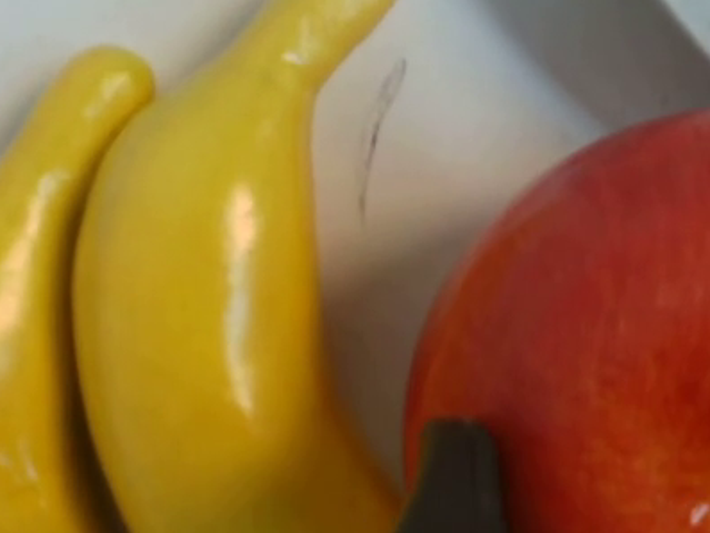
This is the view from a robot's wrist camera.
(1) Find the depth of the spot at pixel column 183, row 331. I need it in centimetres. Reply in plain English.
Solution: The camera is 14.7 cm from the spot at pixel column 183, row 331.
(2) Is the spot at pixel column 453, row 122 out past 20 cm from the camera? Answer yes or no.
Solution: No.
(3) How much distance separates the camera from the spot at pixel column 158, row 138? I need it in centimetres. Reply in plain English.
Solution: It's 15.1 cm away.
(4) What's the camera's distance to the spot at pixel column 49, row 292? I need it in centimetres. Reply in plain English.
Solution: Estimated at 15.6 cm.
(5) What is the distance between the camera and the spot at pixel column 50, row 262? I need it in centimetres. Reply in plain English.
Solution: Somewhere near 15.7 cm.
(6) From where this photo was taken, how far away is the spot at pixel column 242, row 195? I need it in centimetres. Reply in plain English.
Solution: Roughly 14.8 cm from the viewpoint.
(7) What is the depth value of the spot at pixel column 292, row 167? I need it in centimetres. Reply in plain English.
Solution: 15.3 cm or so.
